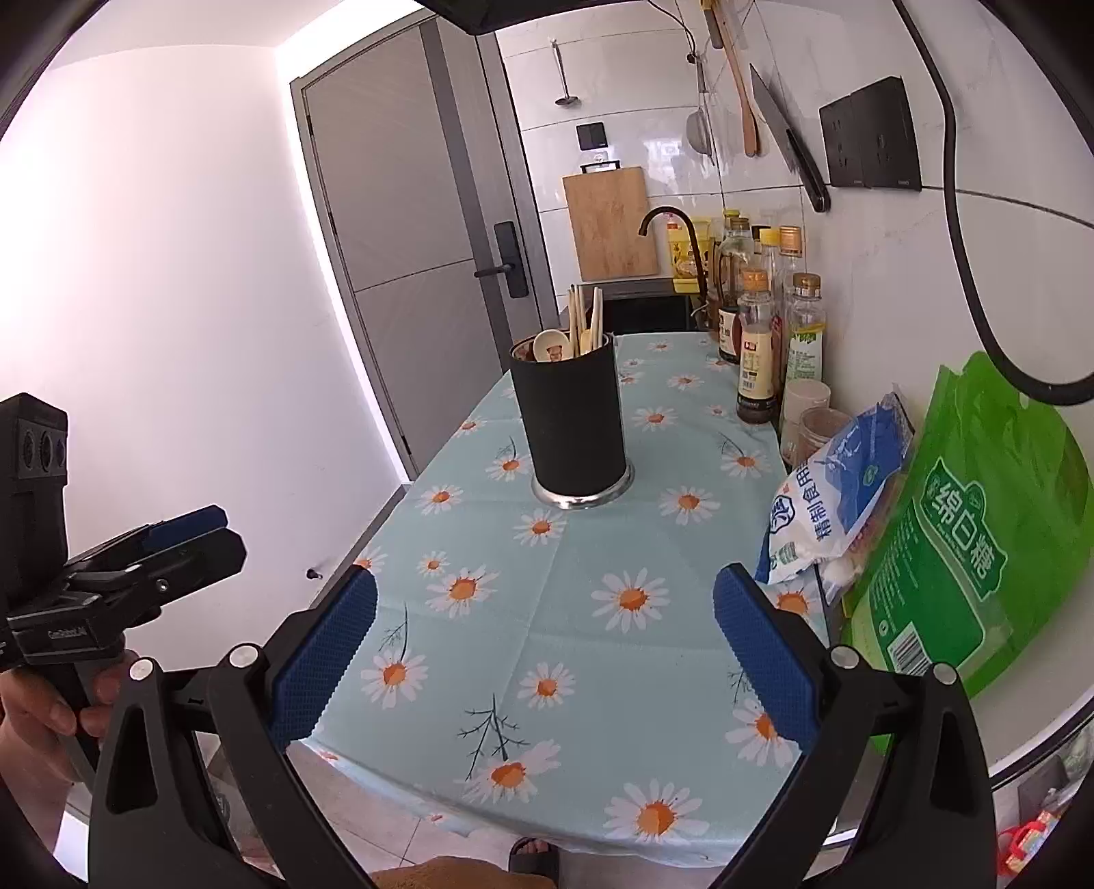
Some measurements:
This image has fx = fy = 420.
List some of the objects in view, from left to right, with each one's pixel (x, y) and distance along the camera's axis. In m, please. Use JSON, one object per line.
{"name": "white spoon", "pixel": [552, 345], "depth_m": 0.454}
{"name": "black utensil holder", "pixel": [571, 409], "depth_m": 0.393}
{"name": "wooden cutting board", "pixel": [607, 210], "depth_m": 1.147}
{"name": "yellow food package", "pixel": [684, 274], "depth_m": 1.152}
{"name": "glass sauce bottle", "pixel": [719, 295], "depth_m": 0.654}
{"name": "glass sauce bottle", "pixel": [736, 256], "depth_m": 0.592}
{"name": "wooden spatula", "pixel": [750, 130], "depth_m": 0.504}
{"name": "glass sauce bottle", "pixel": [757, 396], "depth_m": 0.490}
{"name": "glass sauce bottle", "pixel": [770, 262], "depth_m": 0.472}
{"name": "glass sauce bottle", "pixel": [791, 249], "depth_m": 0.397}
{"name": "black kitchen knife", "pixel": [793, 148], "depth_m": 0.329}
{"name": "glass sauce bottle", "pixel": [807, 317], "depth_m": 0.378}
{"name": "blue white salt bag", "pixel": [821, 507], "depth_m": 0.295}

